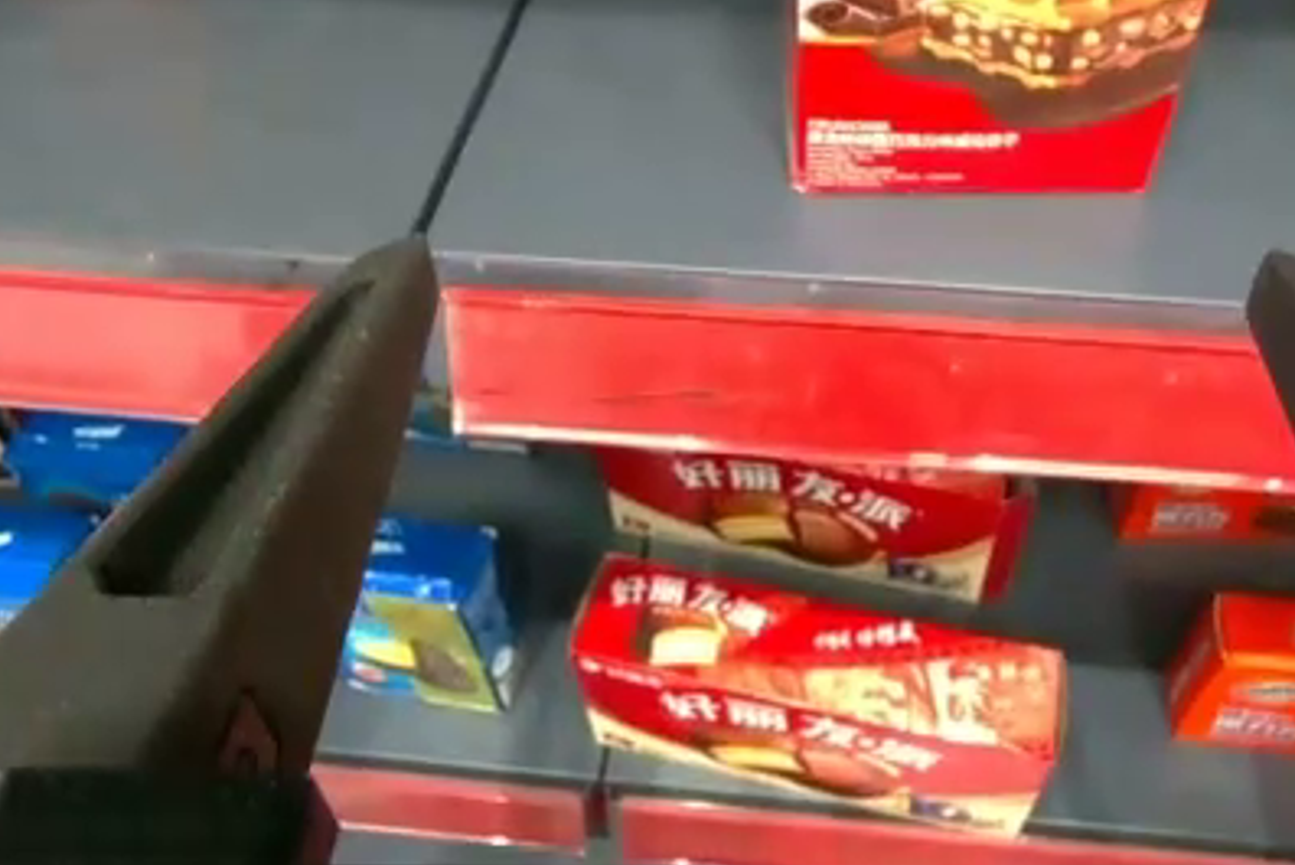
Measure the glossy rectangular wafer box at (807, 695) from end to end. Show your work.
Real size ≈ 23.9 cm
Opposite edges: (571, 644), (1055, 750)
Apparent size = √((1055 − 571)² + (750 − 644)²) = 495 px
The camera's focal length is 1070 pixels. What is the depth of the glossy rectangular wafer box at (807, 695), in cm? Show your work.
Distance from the camera = focal length × real size / apparent size = 1070 × 23.9 / 495 = 51.7 cm
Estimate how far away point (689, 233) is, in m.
0.295
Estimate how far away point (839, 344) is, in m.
0.278
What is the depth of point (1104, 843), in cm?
56.7
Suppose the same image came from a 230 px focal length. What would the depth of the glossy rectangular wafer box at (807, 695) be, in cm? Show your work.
Distance from the camera = focal length × real size / apparent size = 230 × 23.9 / 495 = 11.1 cm
